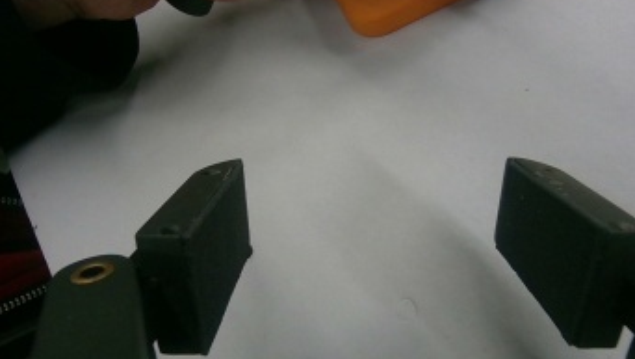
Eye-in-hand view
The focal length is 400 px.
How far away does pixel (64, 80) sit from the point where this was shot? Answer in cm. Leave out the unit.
21.6
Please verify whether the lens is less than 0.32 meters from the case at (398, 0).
yes
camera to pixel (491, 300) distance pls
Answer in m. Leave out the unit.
0.112
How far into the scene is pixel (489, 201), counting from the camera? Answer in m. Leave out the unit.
0.126
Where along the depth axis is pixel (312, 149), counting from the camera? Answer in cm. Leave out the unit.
16.2
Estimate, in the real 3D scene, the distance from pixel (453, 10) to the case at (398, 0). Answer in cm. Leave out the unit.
2.4
